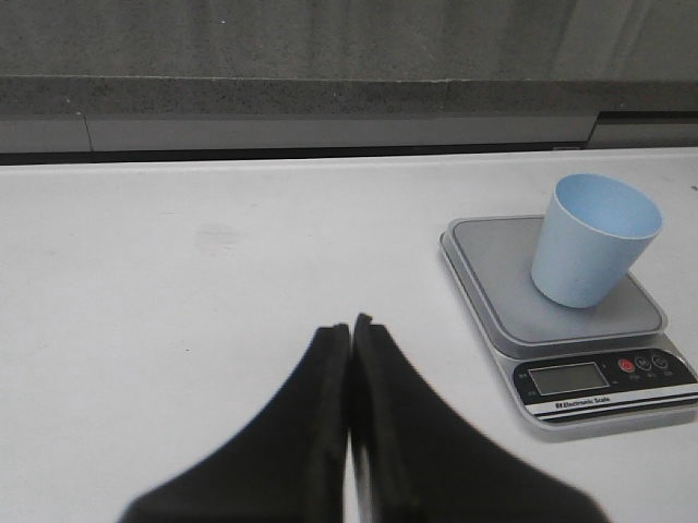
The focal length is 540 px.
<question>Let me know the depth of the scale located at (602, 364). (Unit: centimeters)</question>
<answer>39.7 centimeters.</answer>
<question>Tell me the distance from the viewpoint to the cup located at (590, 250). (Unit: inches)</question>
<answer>14.5 inches.</answer>
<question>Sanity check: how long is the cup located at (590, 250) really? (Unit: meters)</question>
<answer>0.099 meters.</answer>
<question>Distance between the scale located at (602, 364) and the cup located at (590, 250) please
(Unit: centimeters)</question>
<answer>9.2 centimeters.</answer>
